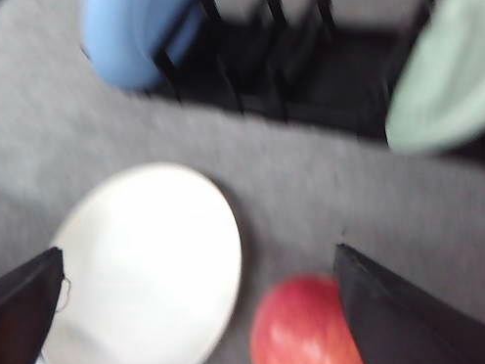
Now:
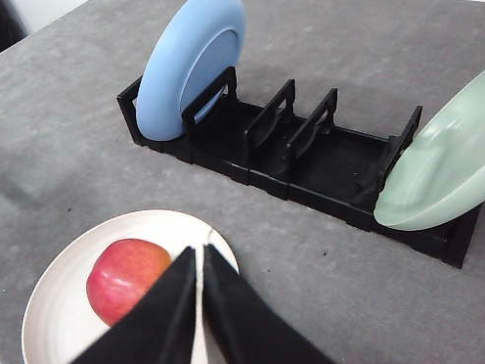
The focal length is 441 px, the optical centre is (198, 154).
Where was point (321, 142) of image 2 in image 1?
[321, 44]
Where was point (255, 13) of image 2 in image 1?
out of view
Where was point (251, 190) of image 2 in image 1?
[248, 121]
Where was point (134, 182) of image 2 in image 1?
[126, 138]
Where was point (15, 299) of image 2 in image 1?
hidden
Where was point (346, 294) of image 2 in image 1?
[364, 227]
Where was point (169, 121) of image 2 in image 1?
[137, 66]
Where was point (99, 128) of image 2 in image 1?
[85, 83]
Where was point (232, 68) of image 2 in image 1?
out of view
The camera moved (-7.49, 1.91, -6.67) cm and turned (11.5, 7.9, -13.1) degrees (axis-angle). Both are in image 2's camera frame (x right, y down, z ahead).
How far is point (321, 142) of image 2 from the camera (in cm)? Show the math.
In image 1: (321, 44)
Lens distortion: small
Without the rotation = (321, 44) rotated by (-11.5, -7.9, 13.1) degrees = (266, 158)
Shift in x = 266 - 321 = -55 px
Pixels from centre = 266 - 198 = 68 px
Depth = (focal length * move right - pixels from centre * move ahead) / shift = (441 * (-7.49) - 68 * (-6.67)) / (-55) = (-3303.09 - (-453.56)) / (-55) = -2849.53 / (-55) = 51.8 cm
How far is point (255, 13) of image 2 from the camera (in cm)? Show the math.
In image 1: out of view, so can't triangulate
Estimated depth ~ 80.9 cm
